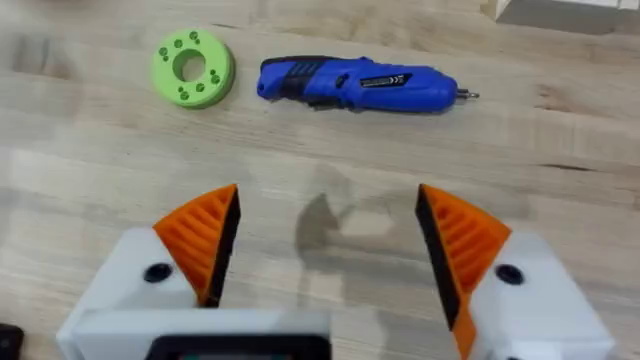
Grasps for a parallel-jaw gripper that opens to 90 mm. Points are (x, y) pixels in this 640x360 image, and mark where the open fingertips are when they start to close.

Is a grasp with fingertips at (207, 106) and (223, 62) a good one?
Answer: No

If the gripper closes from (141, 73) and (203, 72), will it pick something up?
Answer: Yes

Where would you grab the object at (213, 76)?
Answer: [[196, 71], [226, 35]]

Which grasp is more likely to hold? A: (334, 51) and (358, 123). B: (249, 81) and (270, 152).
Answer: A

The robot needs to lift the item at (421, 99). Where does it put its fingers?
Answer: [[349, 120], [359, 51]]

